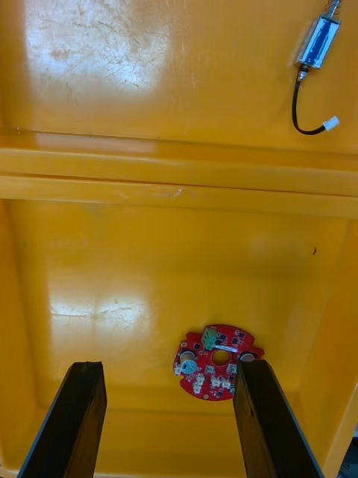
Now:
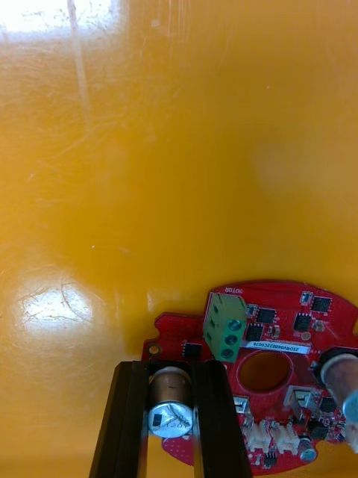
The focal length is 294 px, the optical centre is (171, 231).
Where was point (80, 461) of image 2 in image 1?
[141, 389]
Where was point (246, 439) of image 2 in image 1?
[211, 383]
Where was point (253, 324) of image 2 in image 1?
[218, 339]
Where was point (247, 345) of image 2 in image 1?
[215, 346]
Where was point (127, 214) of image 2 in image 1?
[183, 299]
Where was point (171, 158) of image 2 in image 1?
[199, 286]
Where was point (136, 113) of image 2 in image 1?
[191, 274]
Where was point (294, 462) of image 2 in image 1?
[228, 395]
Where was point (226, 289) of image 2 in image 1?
[211, 326]
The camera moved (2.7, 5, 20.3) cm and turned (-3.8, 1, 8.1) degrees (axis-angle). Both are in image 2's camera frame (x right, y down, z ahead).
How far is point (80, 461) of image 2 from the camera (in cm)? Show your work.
Same point in image 1: (141, 389)
Lens distortion: too large to triangulate
Estimated depth ≈ 13.9 cm
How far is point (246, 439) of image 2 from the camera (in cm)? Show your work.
Same point in image 1: (211, 383)
Lens distortion: small
Without the rotation = (211, 383) rotated by (3.8, -1, -8.1) degrees = (224, 352)
Shift in y = 352 - 439 = -87 px
Pixels from centre = 352 - 231 = 121 px
Depth = (focal length × move down - pixels from centre × move ahead) / shift = (294 × 5 - 121 × 20.3) / (-87) = (1470 - 2456.3) / (-87) = -986.3 / (-87) = 11.3 cm
